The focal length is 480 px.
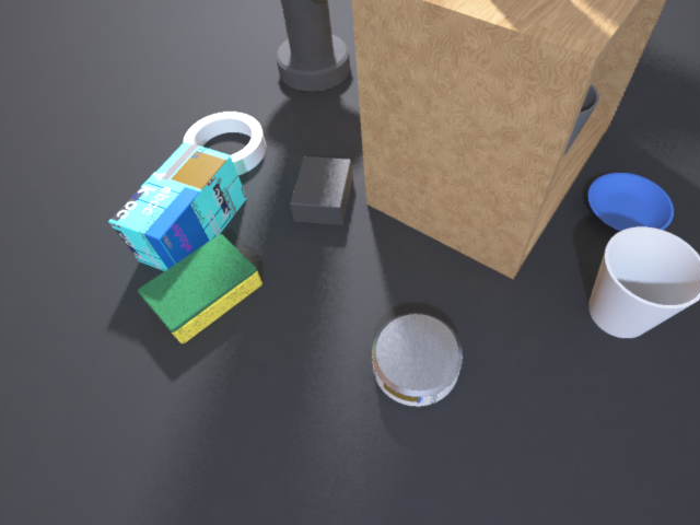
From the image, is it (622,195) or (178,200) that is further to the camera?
(622,195)

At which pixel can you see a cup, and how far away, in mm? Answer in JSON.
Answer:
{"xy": [648, 277], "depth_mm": 476}

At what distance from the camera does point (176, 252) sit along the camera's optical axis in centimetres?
52.8

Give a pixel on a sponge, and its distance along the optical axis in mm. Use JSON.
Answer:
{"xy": [201, 288], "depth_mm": 509}

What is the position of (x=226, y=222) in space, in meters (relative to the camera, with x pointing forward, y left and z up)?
(0.596, 0.147, 0.048)

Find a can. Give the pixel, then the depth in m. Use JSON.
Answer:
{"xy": [417, 359], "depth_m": 0.444}

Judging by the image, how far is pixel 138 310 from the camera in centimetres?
54.0

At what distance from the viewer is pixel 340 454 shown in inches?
17.18

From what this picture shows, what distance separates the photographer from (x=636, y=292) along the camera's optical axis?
495 mm

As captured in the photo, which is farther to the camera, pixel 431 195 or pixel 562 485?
pixel 431 195

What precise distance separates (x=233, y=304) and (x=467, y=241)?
262 mm

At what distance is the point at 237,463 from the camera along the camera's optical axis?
1.445ft

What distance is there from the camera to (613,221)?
552 mm

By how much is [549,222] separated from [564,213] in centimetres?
2.5

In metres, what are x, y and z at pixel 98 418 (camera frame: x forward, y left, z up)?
(0.475, 0.234, -0.146)

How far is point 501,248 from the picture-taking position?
1.636 ft

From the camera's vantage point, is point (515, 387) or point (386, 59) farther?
point (515, 387)

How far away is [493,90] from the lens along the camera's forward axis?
369 mm

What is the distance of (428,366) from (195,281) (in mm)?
254

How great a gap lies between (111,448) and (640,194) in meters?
0.64

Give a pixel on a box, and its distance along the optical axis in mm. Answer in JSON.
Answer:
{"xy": [322, 190], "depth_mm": 574}
